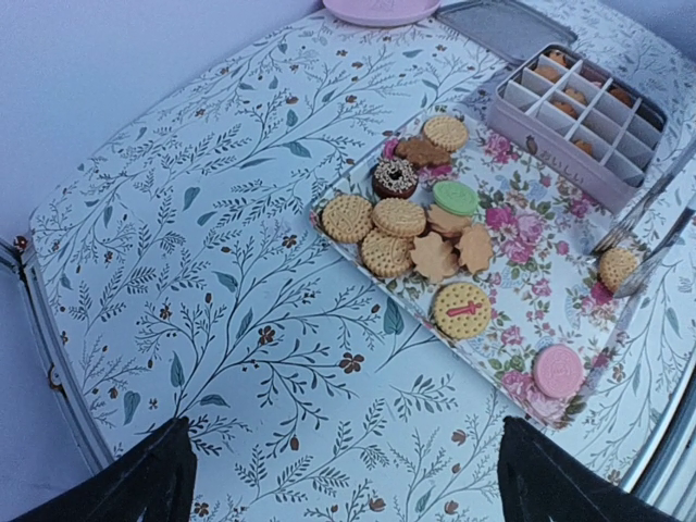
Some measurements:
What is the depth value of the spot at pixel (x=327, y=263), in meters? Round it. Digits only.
0.33

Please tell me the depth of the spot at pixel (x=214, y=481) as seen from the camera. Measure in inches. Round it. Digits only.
10

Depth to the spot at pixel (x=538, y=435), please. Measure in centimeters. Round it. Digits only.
8

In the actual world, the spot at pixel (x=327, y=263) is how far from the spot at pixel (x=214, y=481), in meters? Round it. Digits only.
0.21

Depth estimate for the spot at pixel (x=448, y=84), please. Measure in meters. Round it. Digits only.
0.42

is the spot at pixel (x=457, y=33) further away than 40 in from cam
no

